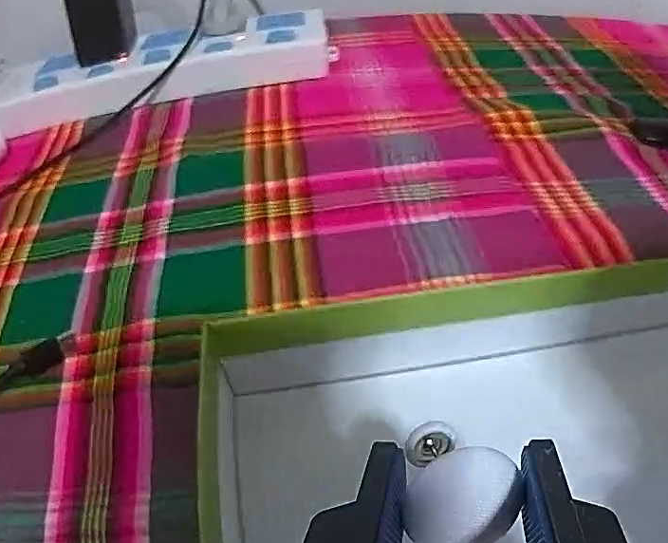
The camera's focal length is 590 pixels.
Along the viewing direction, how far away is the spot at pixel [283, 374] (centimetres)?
18.1

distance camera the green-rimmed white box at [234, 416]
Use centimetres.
18.1

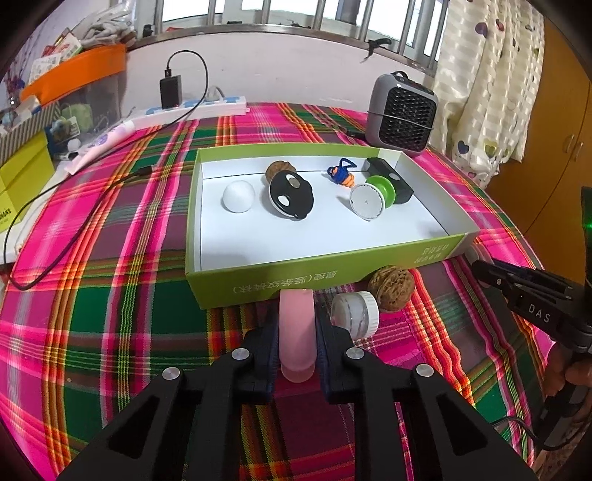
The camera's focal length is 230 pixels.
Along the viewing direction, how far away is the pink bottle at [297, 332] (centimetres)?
10.2

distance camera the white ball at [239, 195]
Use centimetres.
16.9

